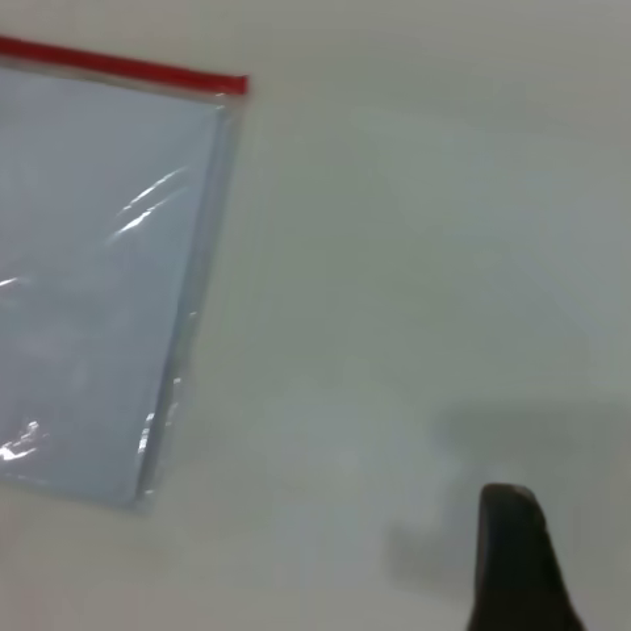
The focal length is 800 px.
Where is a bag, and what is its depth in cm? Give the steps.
Location: (69, 276)
Edge pixels: (18, 484), (93, 52)
Apparent span = sqrt((93 - 18)^2 + (484 - 52)^2) = 438 px
Actual span ≈ 24.1 cm
Distance = focal length * actual span / apparent span = 800 * 24.1 / 438 = 44.0 cm
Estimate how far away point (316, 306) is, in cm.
42.8
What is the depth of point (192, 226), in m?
0.44
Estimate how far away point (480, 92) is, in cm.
44.4
